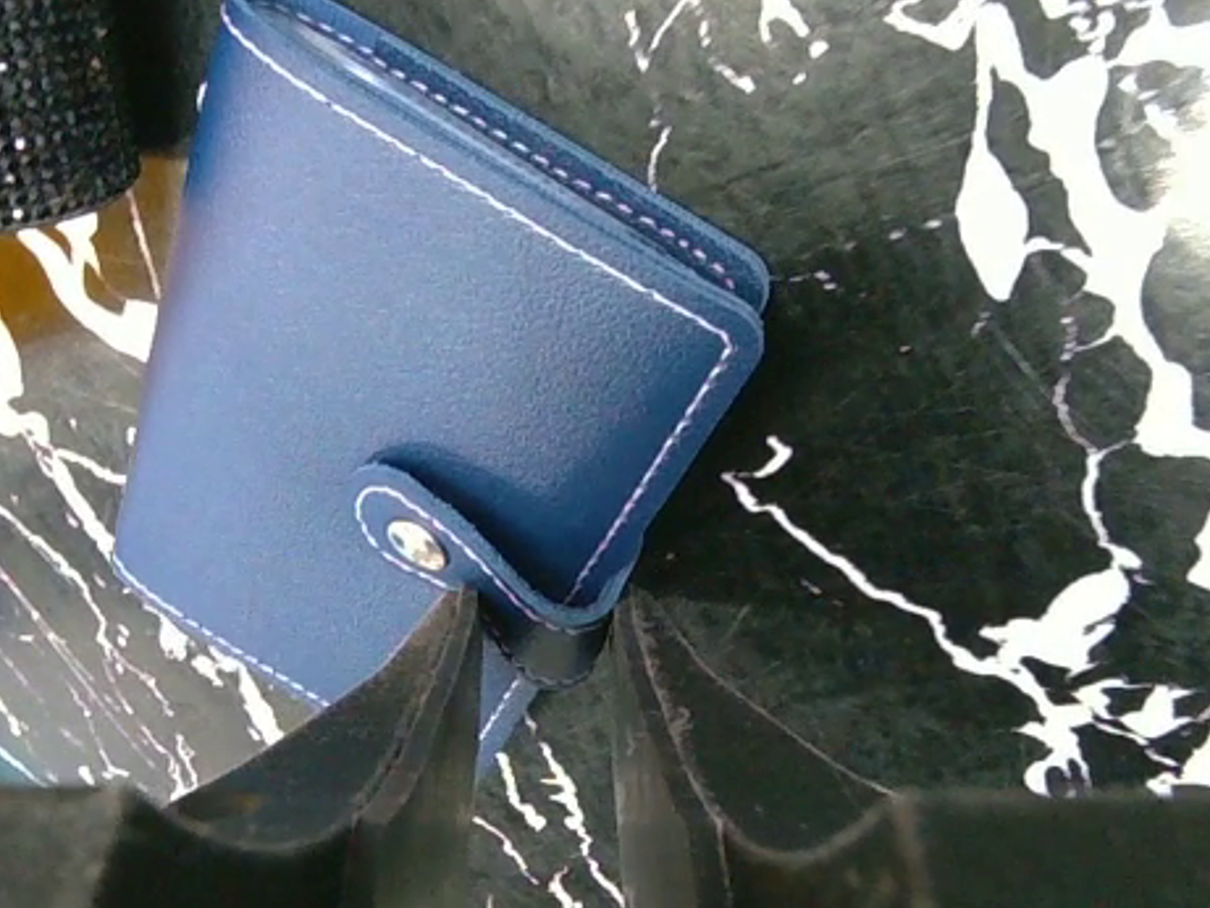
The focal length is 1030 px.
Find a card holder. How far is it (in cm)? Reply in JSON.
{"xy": [455, 350], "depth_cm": 12.8}
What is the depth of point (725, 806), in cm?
7.3
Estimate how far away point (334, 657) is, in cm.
16.5
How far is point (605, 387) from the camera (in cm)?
12.3
